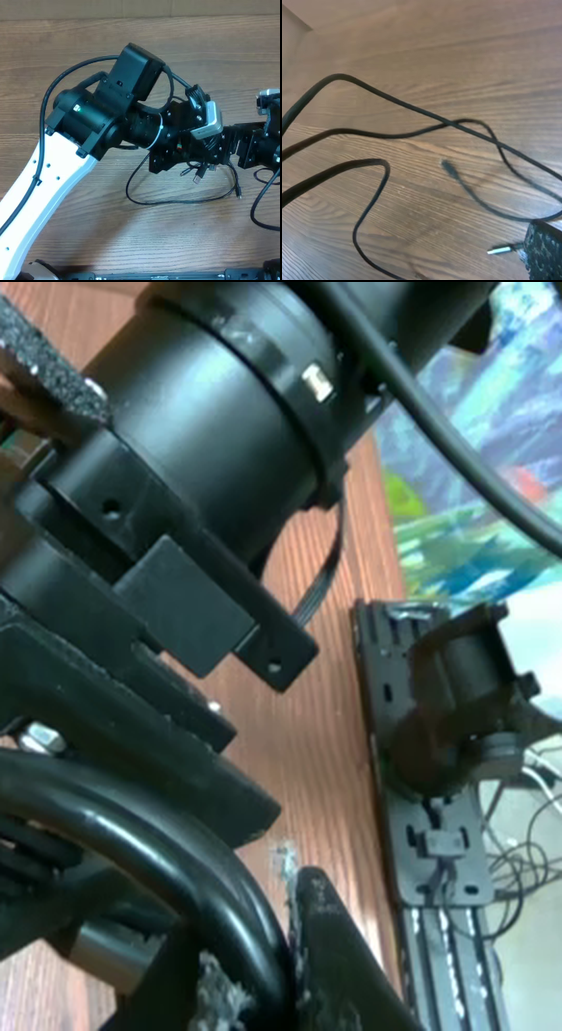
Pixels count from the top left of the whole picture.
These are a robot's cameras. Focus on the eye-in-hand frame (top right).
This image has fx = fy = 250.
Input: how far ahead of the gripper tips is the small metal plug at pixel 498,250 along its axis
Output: 15.7 cm.
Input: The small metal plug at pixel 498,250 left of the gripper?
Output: No.
